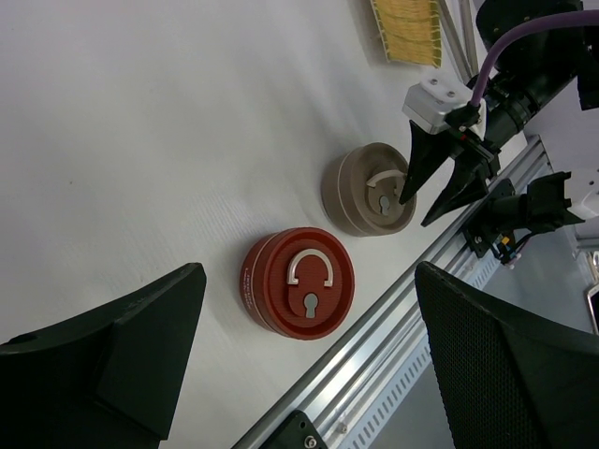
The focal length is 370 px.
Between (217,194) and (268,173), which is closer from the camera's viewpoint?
(217,194)

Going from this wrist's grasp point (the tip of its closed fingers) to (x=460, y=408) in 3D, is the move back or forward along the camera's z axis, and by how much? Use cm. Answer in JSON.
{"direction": "back", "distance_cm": 4.4}

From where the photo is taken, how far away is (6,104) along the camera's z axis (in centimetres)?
30.1

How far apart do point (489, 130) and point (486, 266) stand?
0.38 m

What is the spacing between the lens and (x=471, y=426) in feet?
0.32

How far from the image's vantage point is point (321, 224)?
469 mm

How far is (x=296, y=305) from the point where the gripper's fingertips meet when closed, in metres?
0.22

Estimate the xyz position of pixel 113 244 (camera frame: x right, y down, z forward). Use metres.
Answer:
(-0.175, 0.018, 0.334)

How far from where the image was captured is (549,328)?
0.266 ft

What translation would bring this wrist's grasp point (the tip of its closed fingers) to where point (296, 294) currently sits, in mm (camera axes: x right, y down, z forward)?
(-9, 50, 217)

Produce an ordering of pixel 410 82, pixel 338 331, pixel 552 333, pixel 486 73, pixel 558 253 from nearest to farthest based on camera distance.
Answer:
pixel 552 333 → pixel 486 73 → pixel 338 331 → pixel 410 82 → pixel 558 253

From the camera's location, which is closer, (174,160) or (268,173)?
(174,160)

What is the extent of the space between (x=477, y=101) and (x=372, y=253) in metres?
0.26

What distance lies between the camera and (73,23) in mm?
335

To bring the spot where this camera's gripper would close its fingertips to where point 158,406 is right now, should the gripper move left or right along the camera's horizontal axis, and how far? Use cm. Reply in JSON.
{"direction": "left", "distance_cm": 4.4}

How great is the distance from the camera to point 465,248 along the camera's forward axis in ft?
2.10

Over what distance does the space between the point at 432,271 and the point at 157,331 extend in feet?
0.31

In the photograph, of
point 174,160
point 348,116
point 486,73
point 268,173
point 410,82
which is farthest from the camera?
point 410,82

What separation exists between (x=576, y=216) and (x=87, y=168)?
0.65 m

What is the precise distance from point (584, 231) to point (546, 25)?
831mm

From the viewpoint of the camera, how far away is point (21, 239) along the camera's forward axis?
0.30 m

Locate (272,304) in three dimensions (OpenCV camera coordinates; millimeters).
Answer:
(-31, 77, 355)

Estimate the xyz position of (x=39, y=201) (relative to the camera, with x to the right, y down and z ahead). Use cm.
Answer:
(-22.4, -2.0, 30.6)

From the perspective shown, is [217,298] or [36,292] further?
[217,298]

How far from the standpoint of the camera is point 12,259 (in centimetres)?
29.2

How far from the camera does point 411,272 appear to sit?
55.4 centimetres

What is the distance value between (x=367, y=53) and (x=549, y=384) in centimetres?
56.9
